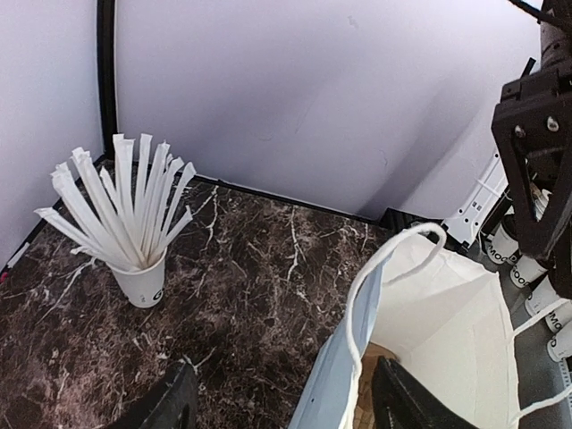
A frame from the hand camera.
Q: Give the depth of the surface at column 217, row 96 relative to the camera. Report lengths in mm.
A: Around 611mm.
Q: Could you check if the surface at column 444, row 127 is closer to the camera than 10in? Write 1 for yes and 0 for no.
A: 0
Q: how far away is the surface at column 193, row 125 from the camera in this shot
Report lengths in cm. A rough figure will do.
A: Around 66cm.
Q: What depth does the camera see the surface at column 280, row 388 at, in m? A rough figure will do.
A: Around 0.38m.
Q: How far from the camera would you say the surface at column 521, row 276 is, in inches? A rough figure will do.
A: Around 24in.
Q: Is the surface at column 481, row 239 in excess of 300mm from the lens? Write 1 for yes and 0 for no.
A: 1
